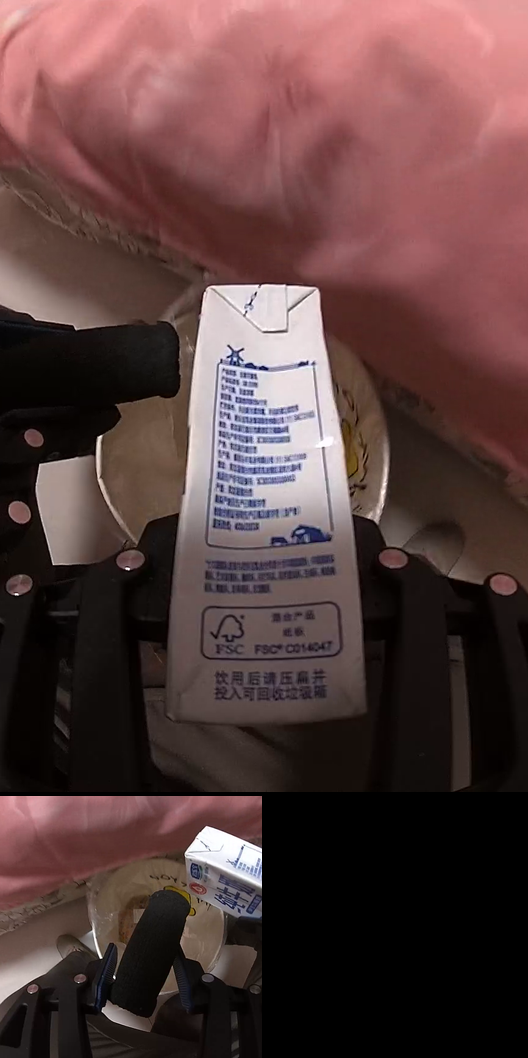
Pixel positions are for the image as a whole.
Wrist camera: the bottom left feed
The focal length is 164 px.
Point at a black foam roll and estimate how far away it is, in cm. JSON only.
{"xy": [149, 954], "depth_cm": 9.1}
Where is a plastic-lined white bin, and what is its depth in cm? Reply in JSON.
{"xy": [197, 949], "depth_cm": 34.7}
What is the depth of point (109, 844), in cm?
13.3
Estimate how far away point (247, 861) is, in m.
0.086
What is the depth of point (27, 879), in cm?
12.1
